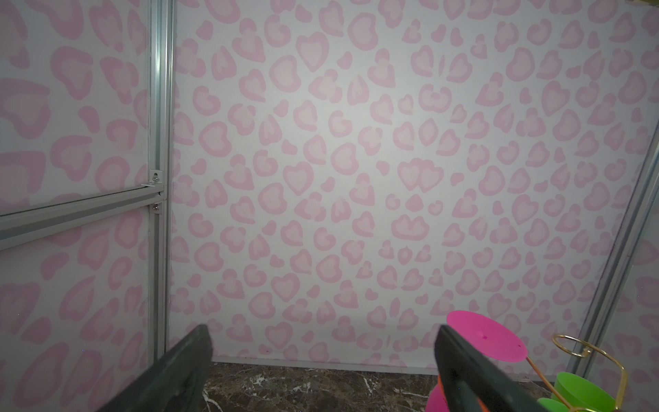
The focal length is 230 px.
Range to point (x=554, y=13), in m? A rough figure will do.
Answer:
0.54 meters
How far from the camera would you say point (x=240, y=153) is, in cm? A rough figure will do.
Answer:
53 centimeters
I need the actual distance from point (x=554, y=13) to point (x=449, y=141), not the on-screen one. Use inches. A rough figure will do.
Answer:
14 inches
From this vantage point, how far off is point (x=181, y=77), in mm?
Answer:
491 millimeters
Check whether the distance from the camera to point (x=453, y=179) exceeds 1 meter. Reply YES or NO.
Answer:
NO
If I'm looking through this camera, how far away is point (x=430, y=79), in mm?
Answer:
545 millimeters
